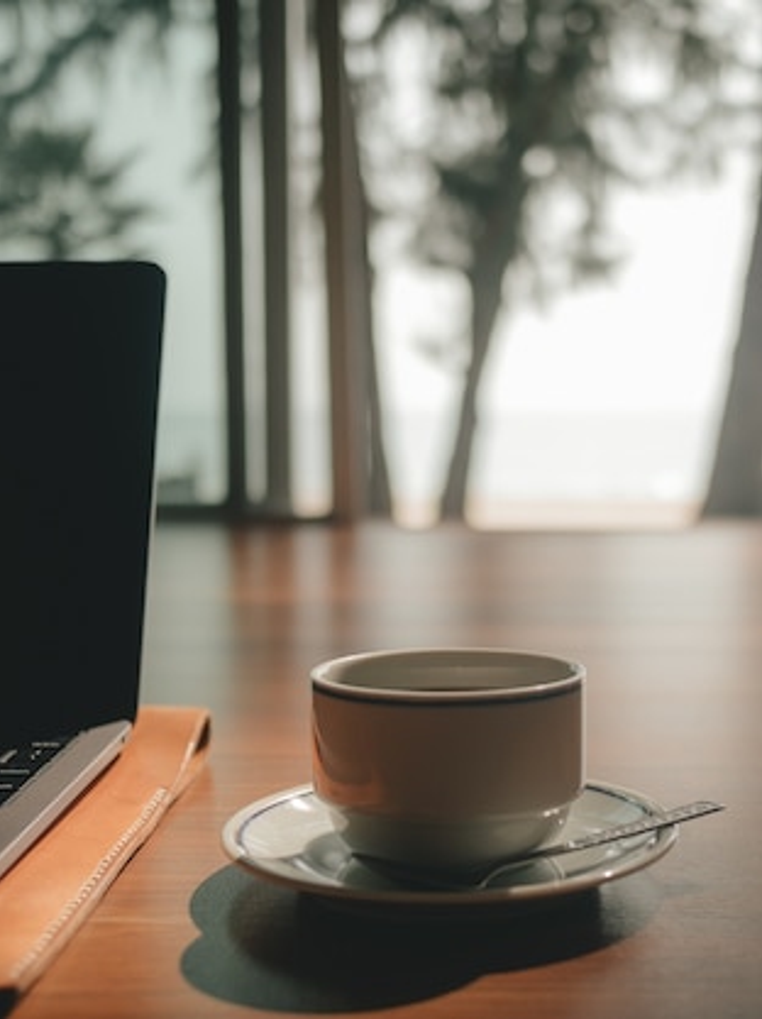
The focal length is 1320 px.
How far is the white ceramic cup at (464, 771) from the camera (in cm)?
42.8
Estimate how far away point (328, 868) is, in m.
0.444
